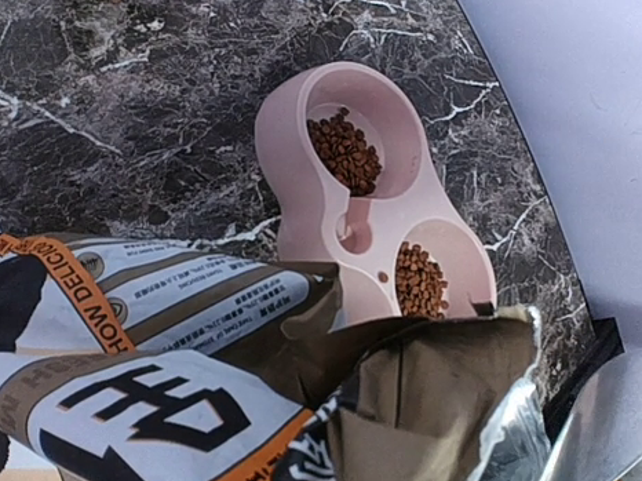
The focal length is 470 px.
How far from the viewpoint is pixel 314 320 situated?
18.7 cm

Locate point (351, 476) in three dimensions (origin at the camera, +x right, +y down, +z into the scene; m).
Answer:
(0.005, 0.037, 0.069)

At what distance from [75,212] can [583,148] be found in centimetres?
65.1

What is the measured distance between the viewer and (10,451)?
0.342 feet

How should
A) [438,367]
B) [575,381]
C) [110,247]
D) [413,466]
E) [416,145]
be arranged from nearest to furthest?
[413,466]
[438,367]
[110,247]
[416,145]
[575,381]

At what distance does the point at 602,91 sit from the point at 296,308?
0.596m

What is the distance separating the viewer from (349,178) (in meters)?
0.409

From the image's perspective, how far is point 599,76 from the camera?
0.556 m

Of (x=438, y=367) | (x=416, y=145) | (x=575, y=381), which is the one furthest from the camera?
(x=575, y=381)

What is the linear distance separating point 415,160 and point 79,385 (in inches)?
14.37

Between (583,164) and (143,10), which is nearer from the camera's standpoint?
(143,10)

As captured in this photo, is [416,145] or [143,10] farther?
[416,145]

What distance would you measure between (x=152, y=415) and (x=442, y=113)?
0.503m

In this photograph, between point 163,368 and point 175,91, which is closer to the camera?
point 163,368

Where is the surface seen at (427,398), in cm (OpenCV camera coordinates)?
(2.0, 3.0, 8.6)

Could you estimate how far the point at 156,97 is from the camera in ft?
1.169

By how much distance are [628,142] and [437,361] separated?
63.4cm

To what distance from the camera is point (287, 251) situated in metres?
0.375

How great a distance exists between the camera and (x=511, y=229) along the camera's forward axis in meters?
0.552

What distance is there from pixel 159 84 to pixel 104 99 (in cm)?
4.9

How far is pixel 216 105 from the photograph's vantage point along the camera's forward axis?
1.257 ft

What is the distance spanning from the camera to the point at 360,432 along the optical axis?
0.250 ft

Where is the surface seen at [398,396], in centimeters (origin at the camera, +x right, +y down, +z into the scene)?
(1.5, 3.0, 8.8)
